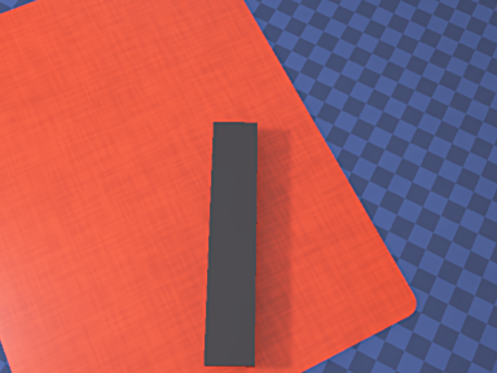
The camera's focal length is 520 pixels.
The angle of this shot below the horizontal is 69°.
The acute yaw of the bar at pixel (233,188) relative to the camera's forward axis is 3°.
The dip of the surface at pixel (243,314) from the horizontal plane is 0°.
